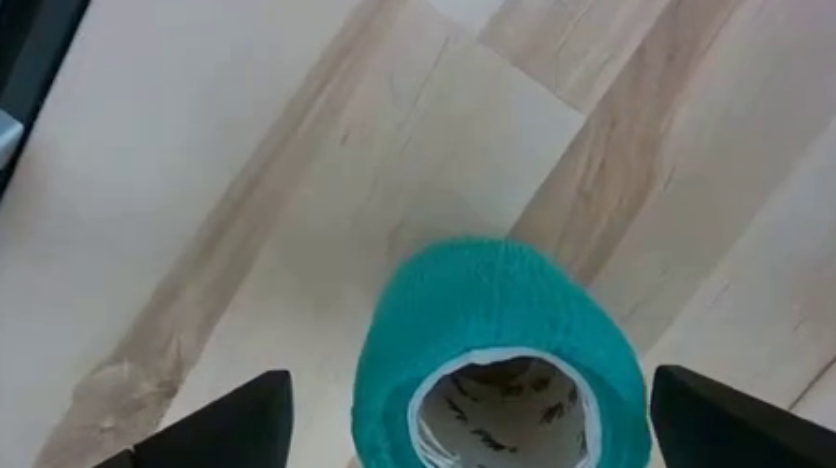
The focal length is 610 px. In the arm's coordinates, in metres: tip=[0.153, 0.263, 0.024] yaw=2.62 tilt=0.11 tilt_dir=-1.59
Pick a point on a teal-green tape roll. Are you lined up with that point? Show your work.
Teal-green tape roll: at (501, 433)
Going straight down, the gripper lands at: (486, 367)
Offset right in the picture ≈ 0.004 m
Offset up in the picture ≈ -0.008 m
Picture right, in the arm's axes = (cos(yaw), sin(yaw)) = (cos(2.62), sin(2.62)) = (-0.867, 0.498)
Picture up, in the arm's axes = (-sin(yaw), cos(yaw)) = (-0.498, -0.867)
Move = offset right × picture right + offset up × picture up = 0.004 × (-0.867, 0.498) + (-0.008) × (-0.498, -0.867) = (0.001, 0.009) m
New position = tip + move = (0.153, 0.263) + (0.001, 0.009) = (0.154, 0.272) m
Length of the move = √(0.001² + 0.009²) = 0.009 m
Lined up (within 0.02 m)? 0.009 < 0.02, so yes
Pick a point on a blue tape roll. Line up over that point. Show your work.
Blue tape roll: at (477, 296)
Going straight down, the gripper lands at: (486, 367)
Offset right in the picture ≈ -0.003 m
Offset up in the picture ≈ 0.021 m
Picture right, in the arm's axes = (cos(yaw), sin(yaw)) = (cos(2.62), sin(2.62)) = (-0.867, 0.498)
Picture up, in the arm's axes = (-sin(yaw), cos(yaw)) = (-0.498, -0.867)
Move = offset right × picture right + offset up × picture up = -0.003 × (-0.867, 0.498) + 0.021 × (-0.498, -0.867) = (-0.008, -0.020) m
New position = tip + move = (0.153, 0.263) + (-0.008, -0.020) = (0.145, 0.243) m
Length of the move = √((-0.008)² + (-0.020)²) = 0.022 m
Lined up before the move (within 0.02 m)? 0.022 ≥ 0.02, so no
